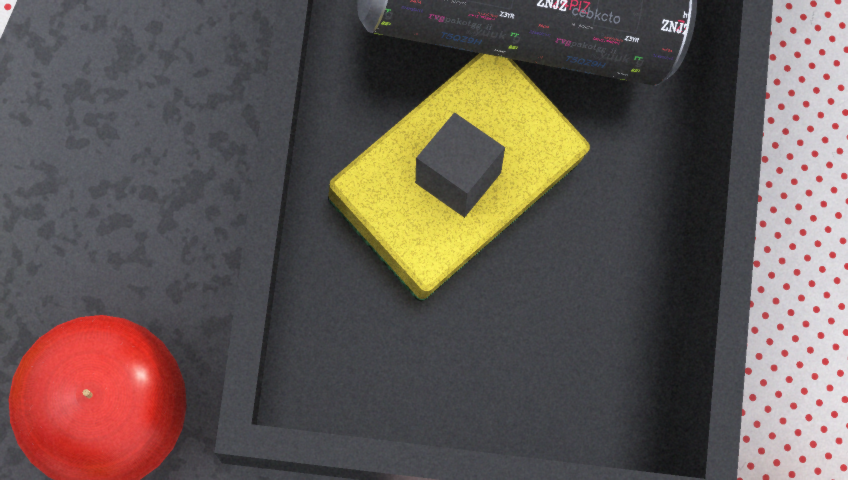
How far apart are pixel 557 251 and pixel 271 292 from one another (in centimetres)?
13.3

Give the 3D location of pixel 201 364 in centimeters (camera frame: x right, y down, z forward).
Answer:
(-9.5, 5.3, 69.8)

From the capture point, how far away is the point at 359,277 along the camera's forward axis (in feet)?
2.322

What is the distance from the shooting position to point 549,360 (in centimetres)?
70.8

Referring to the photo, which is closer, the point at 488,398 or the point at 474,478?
the point at 474,478

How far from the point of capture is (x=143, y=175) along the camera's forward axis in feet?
2.334

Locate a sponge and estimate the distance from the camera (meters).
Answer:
(425, 221), 0.683 meters

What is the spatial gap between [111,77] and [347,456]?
0.211 m

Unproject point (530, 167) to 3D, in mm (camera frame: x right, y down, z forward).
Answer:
(45, -31, 691)

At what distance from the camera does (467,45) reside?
0.672 metres

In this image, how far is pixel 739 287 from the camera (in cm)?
64.7

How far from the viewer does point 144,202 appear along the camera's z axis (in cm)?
70.9

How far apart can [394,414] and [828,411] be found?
19.1 centimetres

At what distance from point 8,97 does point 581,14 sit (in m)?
0.251

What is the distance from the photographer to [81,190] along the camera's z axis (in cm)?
70.8

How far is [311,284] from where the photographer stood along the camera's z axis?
0.706 metres

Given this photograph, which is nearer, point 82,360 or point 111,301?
point 82,360

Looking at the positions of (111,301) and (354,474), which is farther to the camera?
(111,301)
